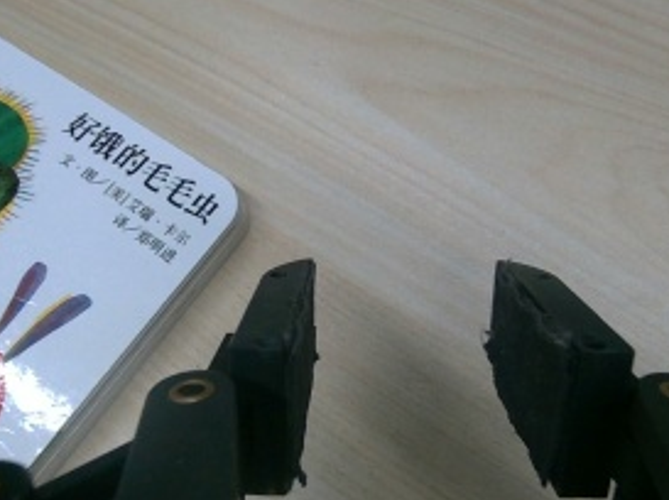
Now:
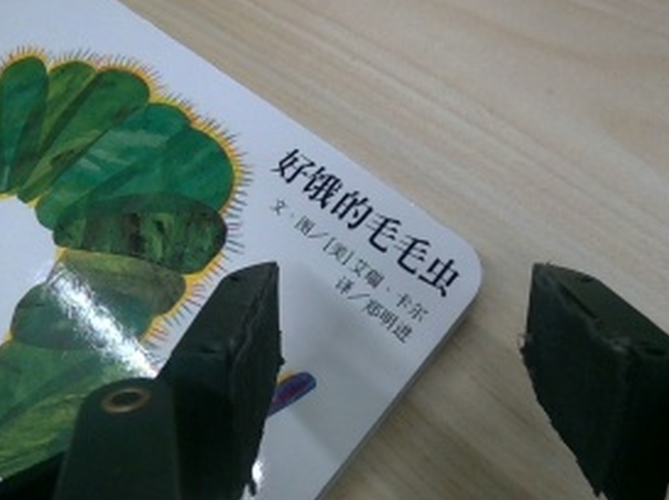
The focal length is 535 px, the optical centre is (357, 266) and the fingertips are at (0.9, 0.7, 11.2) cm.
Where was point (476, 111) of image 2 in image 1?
[251, 80]
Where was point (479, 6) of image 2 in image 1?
out of view
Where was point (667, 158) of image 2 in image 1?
[405, 111]
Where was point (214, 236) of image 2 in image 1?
[7, 188]
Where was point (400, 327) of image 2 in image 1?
[166, 251]
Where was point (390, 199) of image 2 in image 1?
[164, 149]
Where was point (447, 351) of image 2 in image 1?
[218, 275]
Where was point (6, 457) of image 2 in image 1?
out of view
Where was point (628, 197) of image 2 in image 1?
[373, 142]
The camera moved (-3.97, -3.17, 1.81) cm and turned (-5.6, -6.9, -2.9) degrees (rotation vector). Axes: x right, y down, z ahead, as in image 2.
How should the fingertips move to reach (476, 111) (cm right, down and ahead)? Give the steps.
In image 1: (251, 80)
Lens distortion: small
Corrected for the turn = (251, 80) rotated by (5.6, 6.9, 2.9) degrees = (325, 19)
Disparity in x = 325 - 476 = -151 px
Pixels from centre = 325 - 357 = -32 px
Depth = (focal length * move right - pixels from centre * move ahead) / disparity = (535 * (-3.97) - (-32) * 1.81) / (-151) = (-2123.95 - (-57.92)) / (-151) = -2066.03 / (-151) = 13.7 cm
Right of the camera = (x - centre x) * depth / focal length = (476 - 357) * 13.7 / 535 = 3.0 cm
Down from the camera = (y - centre y) * depth / focal length = (111 - 266) * 13.7 / 535 = -4.0 cm
From the fingertips = (right, down, depth) - fingertips = (3.0, -4.0, 13.7) - (0.9, 0.7, 11.2) = (2.1, -4.7, 2.5) cm
Is that point where the fingertips would close? no
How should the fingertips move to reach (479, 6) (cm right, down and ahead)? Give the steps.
In image 1: out of view, so can't triangulate
Depth by eye ~ 14.7 cm
Right of the camera = (x - centre x) * depth / focal length = (479 - 357) * 14.7 / 535 = 3.4 cm
Down from the camera = (y - centre y) * depth / focal length = (6 - 266) * 14.7 / 535 = -7.1 cm
From the fingertips = (right, down, depth) - fingertips = (3.4, -7.1, 14.7) - (0.9, 0.7, 11.2) = (2.5, -7.8, 3.5) cm
Is that point where the fingertips would close? no
